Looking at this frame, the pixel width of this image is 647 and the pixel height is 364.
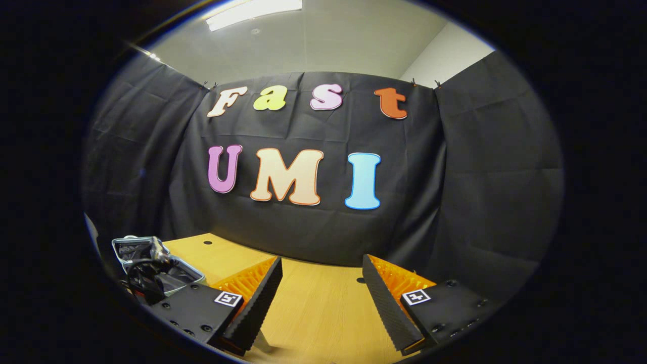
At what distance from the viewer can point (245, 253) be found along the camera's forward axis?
72.1 centimetres

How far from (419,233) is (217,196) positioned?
3.827ft

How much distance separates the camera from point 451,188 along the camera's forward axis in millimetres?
654

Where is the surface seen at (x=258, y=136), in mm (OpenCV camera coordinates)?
(-367, -321, 808)

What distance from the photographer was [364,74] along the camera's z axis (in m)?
0.820

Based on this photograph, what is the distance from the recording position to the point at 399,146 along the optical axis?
0.755 m

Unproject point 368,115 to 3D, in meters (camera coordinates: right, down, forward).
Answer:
(0.250, -0.448, 0.789)

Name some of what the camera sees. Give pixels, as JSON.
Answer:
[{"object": "suitcase", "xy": [177, 275]}]

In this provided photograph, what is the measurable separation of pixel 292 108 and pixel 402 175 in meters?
0.732

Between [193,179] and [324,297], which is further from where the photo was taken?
[193,179]

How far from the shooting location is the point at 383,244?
2.389 ft

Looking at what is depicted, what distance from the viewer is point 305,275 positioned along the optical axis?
61.3cm

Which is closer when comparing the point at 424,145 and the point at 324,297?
the point at 324,297

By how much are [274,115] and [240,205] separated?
1.997ft

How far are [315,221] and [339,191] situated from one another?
0.201 metres

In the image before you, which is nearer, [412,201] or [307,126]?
[412,201]

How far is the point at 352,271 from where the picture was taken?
68.1 centimetres

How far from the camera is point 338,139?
0.794 meters
